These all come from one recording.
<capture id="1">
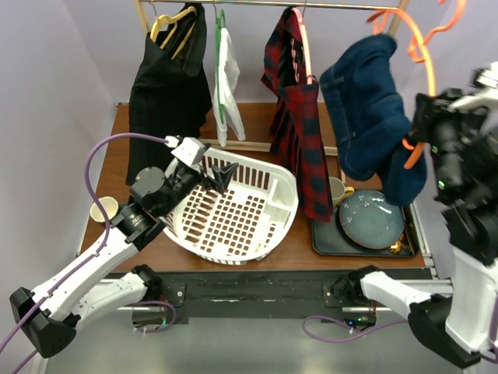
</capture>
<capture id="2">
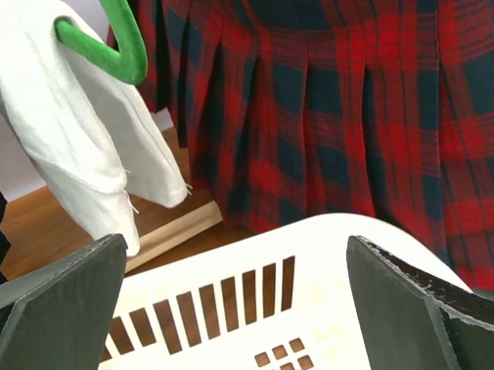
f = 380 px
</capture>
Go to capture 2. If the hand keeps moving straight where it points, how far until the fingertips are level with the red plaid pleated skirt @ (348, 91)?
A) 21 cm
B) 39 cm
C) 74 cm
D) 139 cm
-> A) 21 cm
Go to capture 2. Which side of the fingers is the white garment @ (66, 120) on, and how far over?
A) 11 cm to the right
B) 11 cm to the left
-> B) 11 cm to the left
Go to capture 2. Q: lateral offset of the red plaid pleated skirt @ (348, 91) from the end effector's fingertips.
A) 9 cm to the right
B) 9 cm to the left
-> A) 9 cm to the right
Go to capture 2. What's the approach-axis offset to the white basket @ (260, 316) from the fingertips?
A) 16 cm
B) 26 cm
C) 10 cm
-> C) 10 cm
